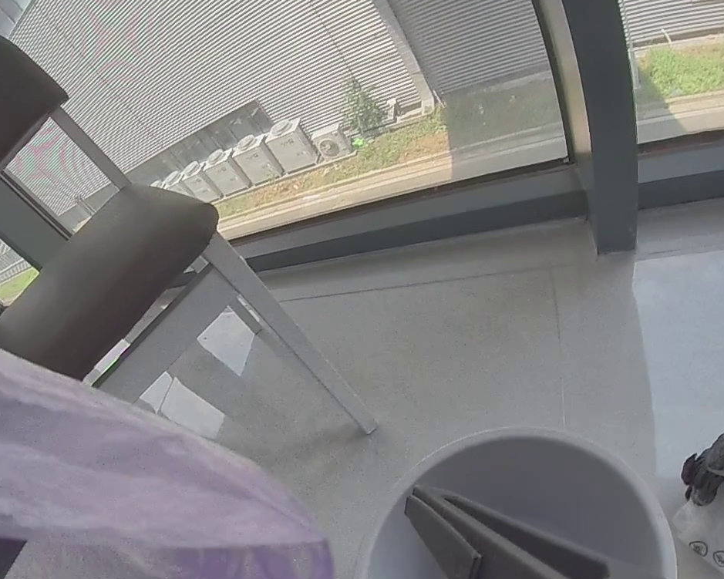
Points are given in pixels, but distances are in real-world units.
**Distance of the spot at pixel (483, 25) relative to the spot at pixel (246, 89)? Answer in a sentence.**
Going straight from the spot at pixel (246, 89) to the spot at pixel (483, 25) covers 421 mm.

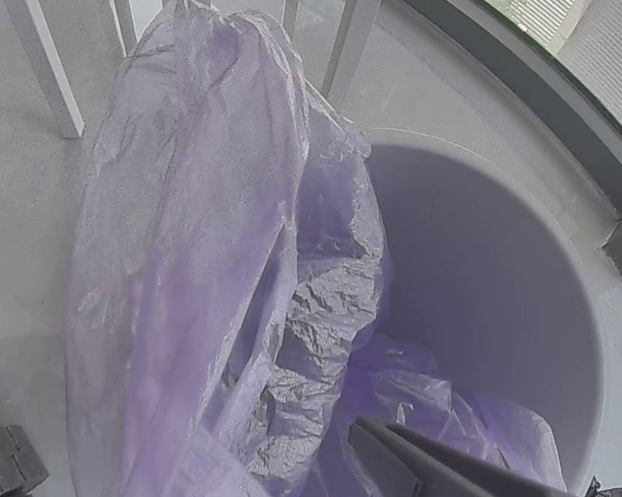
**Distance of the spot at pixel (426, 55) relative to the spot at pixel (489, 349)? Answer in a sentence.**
Going straight from the spot at pixel (489, 349) to the spot at pixel (426, 55) covers 546 mm.

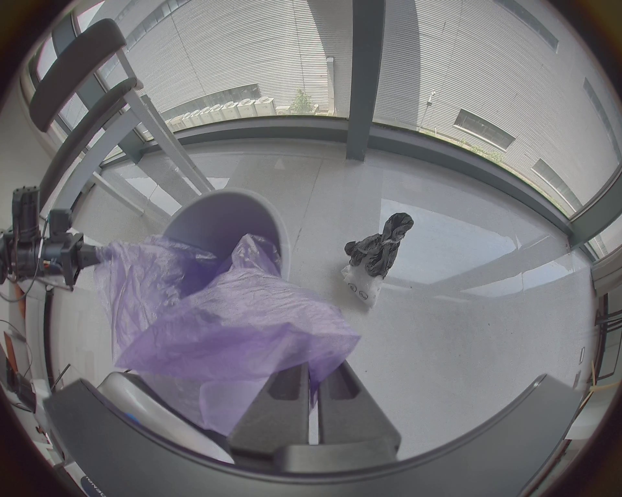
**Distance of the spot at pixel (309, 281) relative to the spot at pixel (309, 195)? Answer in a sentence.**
Going straight from the spot at pixel (309, 195) to the spot at pixel (309, 281) covers 255 mm.

